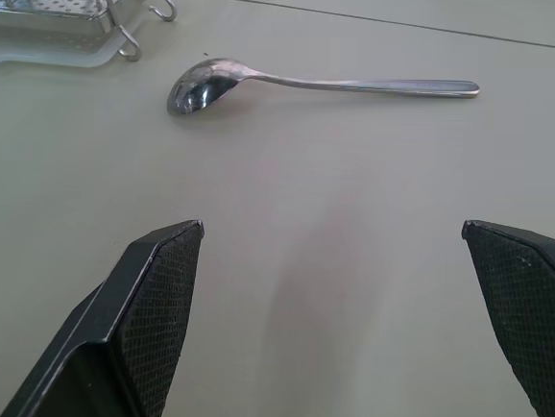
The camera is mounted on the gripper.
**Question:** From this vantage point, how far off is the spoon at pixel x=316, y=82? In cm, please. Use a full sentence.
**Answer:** The distance from the camera to the spoon at pixel x=316, y=82 is 20.9 cm.

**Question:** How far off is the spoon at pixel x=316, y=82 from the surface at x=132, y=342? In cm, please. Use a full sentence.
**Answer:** The actual distance between the surface at x=132, y=342 and the spoon at pixel x=316, y=82 is close to 18.0 cm.

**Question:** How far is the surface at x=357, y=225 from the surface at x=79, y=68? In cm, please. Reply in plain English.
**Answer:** Straight-line distance, the surface at x=357, y=225 to the surface at x=79, y=68: 19.5 cm.

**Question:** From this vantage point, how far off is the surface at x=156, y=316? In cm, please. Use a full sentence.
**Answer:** The surface at x=156, y=316 lies at roughly 6.9 cm from the camera.

